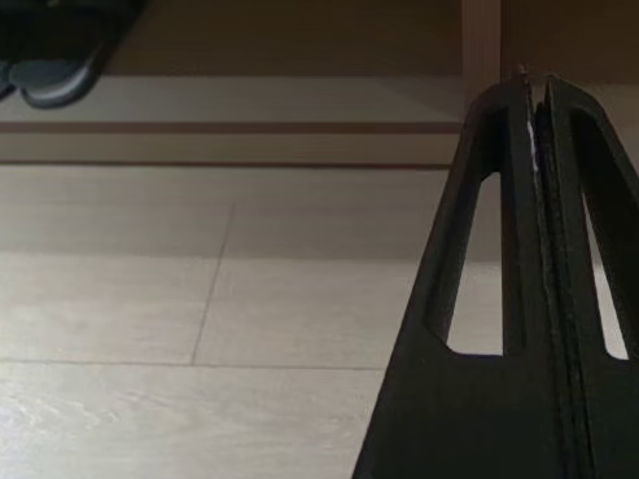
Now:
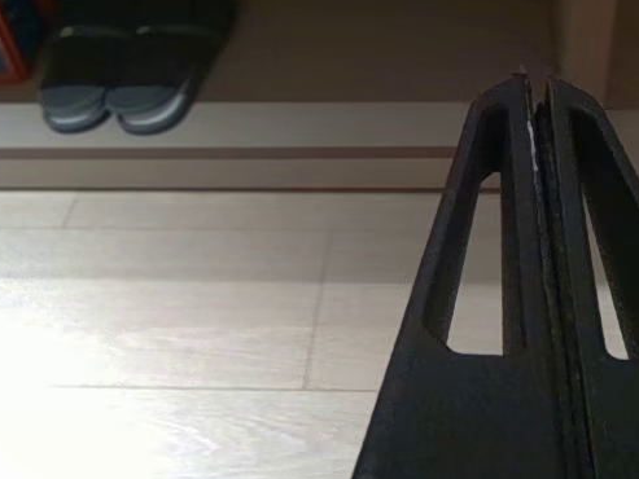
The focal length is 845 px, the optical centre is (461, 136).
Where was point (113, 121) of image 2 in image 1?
[17, 94]
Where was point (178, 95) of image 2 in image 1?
[83, 68]
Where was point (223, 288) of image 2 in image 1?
[121, 262]
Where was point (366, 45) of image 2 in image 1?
[279, 19]
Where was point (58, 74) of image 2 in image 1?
out of view
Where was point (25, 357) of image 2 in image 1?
out of view
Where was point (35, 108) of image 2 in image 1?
out of view
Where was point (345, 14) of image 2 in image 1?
out of view
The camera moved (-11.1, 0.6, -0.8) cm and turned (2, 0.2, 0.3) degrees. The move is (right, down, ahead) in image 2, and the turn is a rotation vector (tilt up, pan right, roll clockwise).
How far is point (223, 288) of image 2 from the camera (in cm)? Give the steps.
Same point in image 1: (121, 262)
Lens distortion: small
With the camera's turn undone = (121, 262) rotated by (-2, -0.2, -0.3) degrees = (116, 294)
Shift in x = 116 − 223 = -107 px
Pixels from centre = 116 − 461 = -345 px
Depth = (focal length × move right − pixels from centre × move ahead) ÷ shift = (845 × (-11.1) − (-345) × (-0.8)) ÷ (-107) = (-9379.5 − 276) ÷ (-107) = -9655.5 ÷ (-107) = 90.2 cm
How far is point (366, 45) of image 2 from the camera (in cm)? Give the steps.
Same point in image 1: (279, 19)
Lens distortion: small
With the camera's turn undone = (279, 19) rotated by (-2, -0.2, -0.3) degrees = (276, 50)
Shift in x = 276 − 366 = -90 px
Pixels from centre = 276 − 461 = -185 px
Depth = (focal length × move right − pixels from centre × move ahead) ÷ shift = (845 × (-11.1) − (-185) × (-0.8)) ÷ (-90) = (-9379.5 − 148) ÷ (-90) = -9527.5 ÷ (-90) = 105.9 cm
